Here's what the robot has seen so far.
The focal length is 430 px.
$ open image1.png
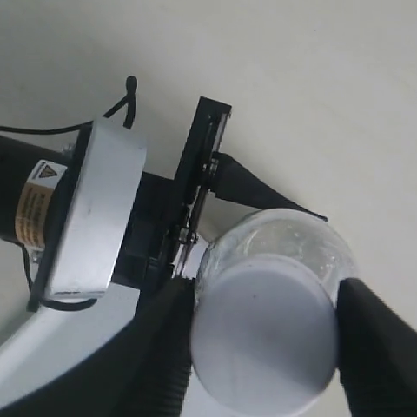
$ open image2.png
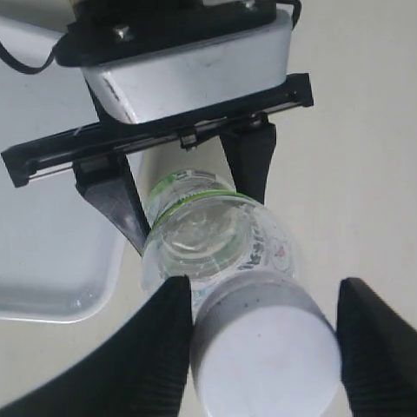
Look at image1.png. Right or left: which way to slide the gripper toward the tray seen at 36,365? left
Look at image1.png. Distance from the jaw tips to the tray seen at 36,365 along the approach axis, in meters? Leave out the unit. 0.183
